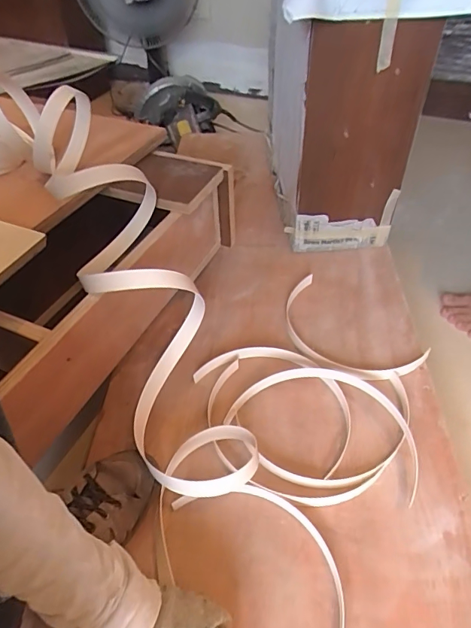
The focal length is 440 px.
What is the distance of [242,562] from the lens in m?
0.477

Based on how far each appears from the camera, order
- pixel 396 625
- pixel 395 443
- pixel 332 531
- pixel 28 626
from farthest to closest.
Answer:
pixel 395 443, pixel 332 531, pixel 396 625, pixel 28 626

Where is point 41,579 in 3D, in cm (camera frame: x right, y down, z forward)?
(-13.8, 18.9, 30.5)

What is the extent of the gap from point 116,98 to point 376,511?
1.843m

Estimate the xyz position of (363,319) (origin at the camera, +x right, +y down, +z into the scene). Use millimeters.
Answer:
(212, 10, 728)

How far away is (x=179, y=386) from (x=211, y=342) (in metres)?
0.092

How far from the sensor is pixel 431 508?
508 mm

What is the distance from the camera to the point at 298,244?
83.7 cm

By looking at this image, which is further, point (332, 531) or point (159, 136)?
point (159, 136)

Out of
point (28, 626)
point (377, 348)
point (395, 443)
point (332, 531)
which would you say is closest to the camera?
point (28, 626)

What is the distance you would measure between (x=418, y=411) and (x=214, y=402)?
0.286 m

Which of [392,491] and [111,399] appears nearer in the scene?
[392,491]

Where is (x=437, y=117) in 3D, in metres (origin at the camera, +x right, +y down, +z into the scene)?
(0.686, -0.665, 1.504)

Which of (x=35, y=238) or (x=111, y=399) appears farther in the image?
(x=111, y=399)

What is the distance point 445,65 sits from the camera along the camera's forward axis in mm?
1405

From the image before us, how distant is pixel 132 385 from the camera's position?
0.650 meters

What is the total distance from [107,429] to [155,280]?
238mm

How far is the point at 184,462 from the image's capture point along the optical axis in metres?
0.567

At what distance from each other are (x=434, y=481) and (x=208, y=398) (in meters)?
0.314

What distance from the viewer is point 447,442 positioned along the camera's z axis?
0.570m

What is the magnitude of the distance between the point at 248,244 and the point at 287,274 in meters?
0.131

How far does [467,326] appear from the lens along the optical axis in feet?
2.777

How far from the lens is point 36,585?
0.306 metres
